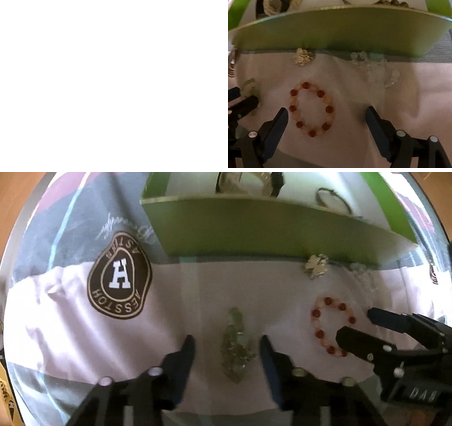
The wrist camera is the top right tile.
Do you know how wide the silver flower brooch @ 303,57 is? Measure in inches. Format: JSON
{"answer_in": 1}

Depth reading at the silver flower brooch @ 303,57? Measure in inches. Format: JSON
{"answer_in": 6}

